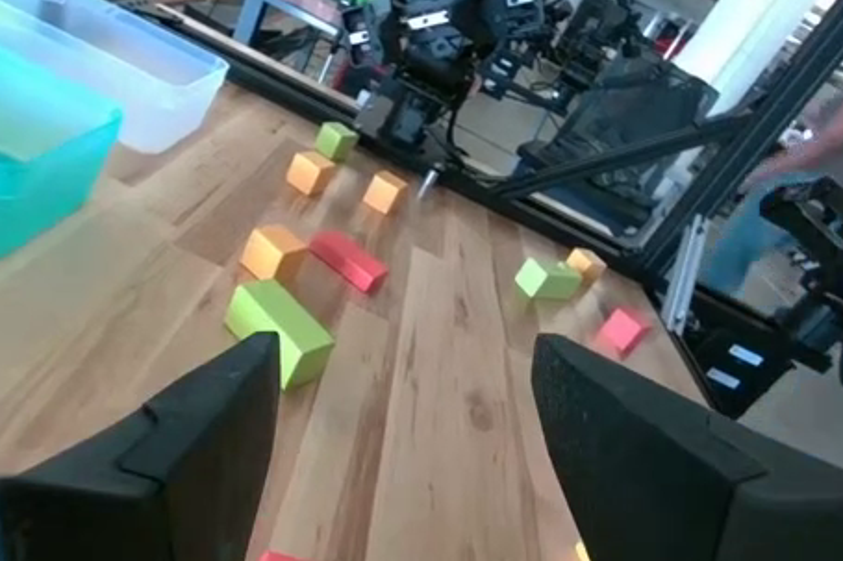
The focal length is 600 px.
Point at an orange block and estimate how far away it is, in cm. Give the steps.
Pixel: (275, 250)
Edge pixels: (247, 242), (299, 265)
Size in the image = sqrt((299 - 247)^2 + (265 - 242)^2) = 57 px
Physical size ≈ 3.9 cm
Distance from the camera = focal length * physical size / size in the image = 600 * 3.9 / 57 = 41.1 cm
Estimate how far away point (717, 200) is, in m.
0.722
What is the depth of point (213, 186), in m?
0.498
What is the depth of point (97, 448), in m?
0.064
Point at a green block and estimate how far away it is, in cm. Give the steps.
Pixel: (267, 310)
Edge pixels: (235, 290), (320, 375)
Size in the image = sqrt((320 - 235)^2 + (375 - 290)^2) = 120 px
Physical size ≈ 7.0 cm
Distance from the camera = focal length * physical size / size in the image = 600 * 7.0 / 120 = 35.0 cm
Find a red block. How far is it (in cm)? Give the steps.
Pixel: (332, 247)
Edge pixels: (317, 235), (379, 283)
Size in the image = sqrt((379 - 317)^2 + (283 - 235)^2) = 78 px
Physical size ≈ 6.3 cm
Distance from the camera = focal length * physical size / size in the image = 600 * 6.3 / 78 = 48.5 cm
